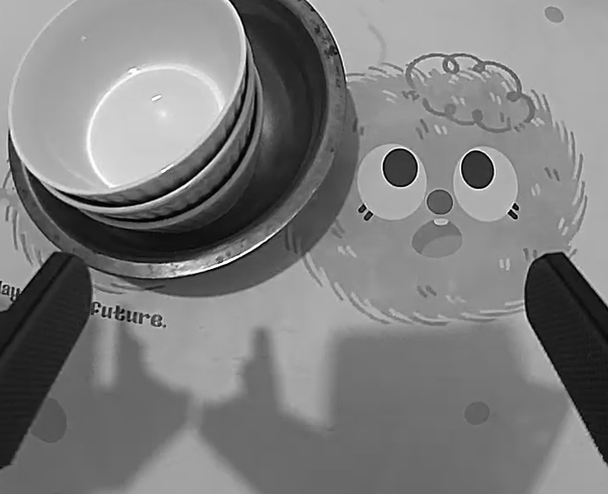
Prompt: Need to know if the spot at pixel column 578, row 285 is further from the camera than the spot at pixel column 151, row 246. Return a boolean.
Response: False

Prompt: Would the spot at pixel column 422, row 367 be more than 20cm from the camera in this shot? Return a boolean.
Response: True

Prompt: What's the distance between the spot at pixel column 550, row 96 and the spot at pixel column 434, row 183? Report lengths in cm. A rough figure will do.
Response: Roughly 10cm.

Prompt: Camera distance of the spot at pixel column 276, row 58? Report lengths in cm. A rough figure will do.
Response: Roughly 29cm.

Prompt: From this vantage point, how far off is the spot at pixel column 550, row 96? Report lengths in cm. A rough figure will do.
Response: Roughly 29cm.

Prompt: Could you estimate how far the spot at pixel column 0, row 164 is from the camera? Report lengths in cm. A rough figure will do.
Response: Roughly 31cm.

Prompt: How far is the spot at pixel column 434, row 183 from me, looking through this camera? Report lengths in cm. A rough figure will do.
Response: Roughly 29cm.

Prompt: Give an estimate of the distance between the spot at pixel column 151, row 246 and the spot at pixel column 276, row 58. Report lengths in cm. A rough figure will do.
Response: Roughly 13cm.

